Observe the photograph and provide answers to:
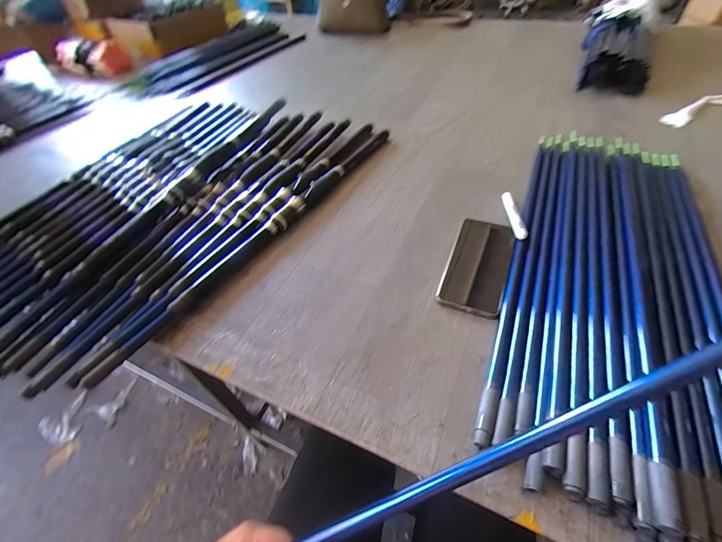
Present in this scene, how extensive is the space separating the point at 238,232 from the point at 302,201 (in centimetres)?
11.5

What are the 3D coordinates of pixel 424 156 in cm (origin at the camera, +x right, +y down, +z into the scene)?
(12.5, -22.5, 65.7)

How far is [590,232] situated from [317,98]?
66.3cm

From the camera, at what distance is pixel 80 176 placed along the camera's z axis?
611 mm

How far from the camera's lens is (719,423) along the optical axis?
0.295 m

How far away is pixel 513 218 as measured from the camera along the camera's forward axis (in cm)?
48.7

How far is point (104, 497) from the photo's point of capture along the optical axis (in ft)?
3.280

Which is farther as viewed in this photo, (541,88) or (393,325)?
(541,88)

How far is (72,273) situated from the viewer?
45.5cm

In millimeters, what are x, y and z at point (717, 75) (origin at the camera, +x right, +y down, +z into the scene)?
(826, -453, 774)

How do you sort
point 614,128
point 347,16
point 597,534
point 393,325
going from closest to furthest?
point 597,534
point 393,325
point 614,128
point 347,16

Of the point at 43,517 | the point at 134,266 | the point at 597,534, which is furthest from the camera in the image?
the point at 43,517

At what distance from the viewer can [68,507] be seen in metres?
0.979

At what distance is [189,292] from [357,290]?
0.719 ft

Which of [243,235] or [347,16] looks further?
[347,16]

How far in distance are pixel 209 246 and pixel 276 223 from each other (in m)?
0.103

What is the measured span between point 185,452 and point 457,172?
1155 mm

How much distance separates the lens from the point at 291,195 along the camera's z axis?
0.555 meters

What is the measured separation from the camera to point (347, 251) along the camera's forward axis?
49.0cm

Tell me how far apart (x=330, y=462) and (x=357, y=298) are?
27.0 centimetres

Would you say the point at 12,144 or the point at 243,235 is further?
the point at 12,144

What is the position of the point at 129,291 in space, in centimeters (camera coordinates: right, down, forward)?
(-30.6, 2.7, 44.2)

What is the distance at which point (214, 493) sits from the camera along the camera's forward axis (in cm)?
97.2
